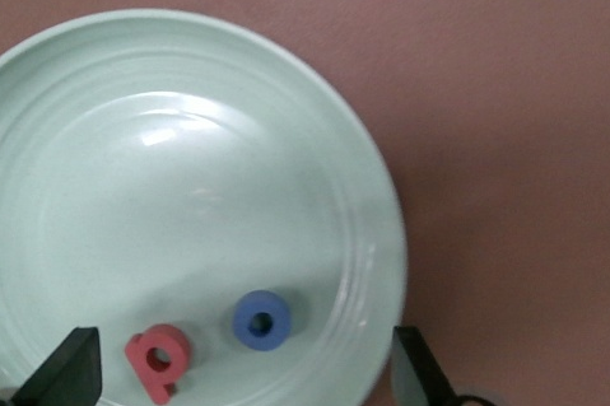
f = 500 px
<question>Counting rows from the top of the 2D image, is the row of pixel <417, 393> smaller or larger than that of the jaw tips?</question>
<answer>larger</answer>
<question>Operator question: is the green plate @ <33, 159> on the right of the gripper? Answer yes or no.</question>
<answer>no</answer>
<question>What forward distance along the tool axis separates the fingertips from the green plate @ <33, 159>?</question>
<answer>approx. 5.1cm</answer>
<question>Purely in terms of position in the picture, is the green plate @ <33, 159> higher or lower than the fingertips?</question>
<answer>higher</answer>
